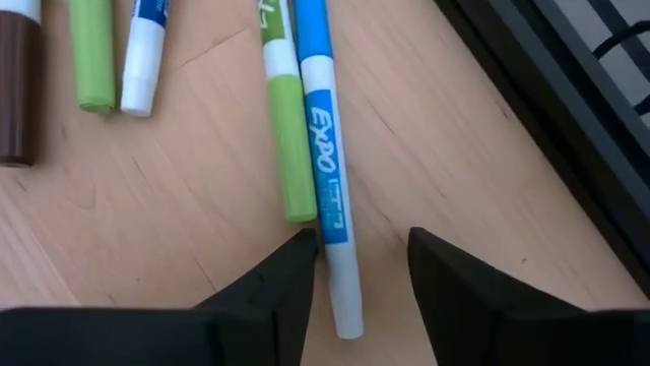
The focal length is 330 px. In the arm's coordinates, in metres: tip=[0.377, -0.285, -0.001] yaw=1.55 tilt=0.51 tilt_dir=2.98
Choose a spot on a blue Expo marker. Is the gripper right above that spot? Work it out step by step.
Blue Expo marker: at (327, 153)
Going straight down, the gripper lands at: (358, 240)
Offset right in the picture ≈ -0.012 m
Offset up in the picture ≈ 0.027 m
Picture right, in the arm's axes = (cos(yaw), sin(yaw)) = (cos(1.55), sin(1.55)) = (0.021, 1.000)
Picture up, in the arm's axes = (-sin(yaw), cos(yaw)) = (-1.000, 0.021)
Move = offset right · picture right + offset up · picture up = -0.012 · (0.021, 1.000) + 0.027 · (-1.000, 0.021) = (-0.027, -0.011) m
Goal = tip + move = (0.377, -0.285) + (-0.027, -0.011) = (0.350, -0.296) m
Distance to move = √((-0.027)² + (-0.011)²) = 0.029 m
Lined up (within 0.02 m)? 0.029 ≥ 0.02, so no
